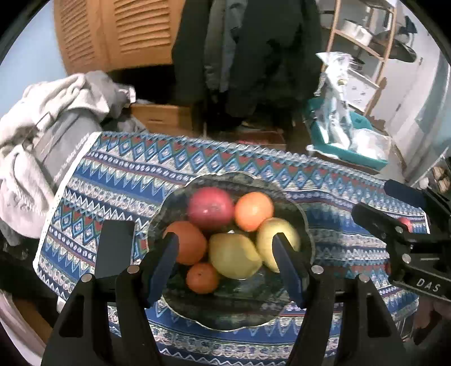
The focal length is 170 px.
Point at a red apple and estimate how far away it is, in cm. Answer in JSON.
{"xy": [210, 208], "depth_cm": 24.1}
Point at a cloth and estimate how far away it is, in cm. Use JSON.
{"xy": [113, 174], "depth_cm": 31.1}
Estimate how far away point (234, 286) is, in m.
0.236
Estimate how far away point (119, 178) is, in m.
0.311
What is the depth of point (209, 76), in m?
0.447
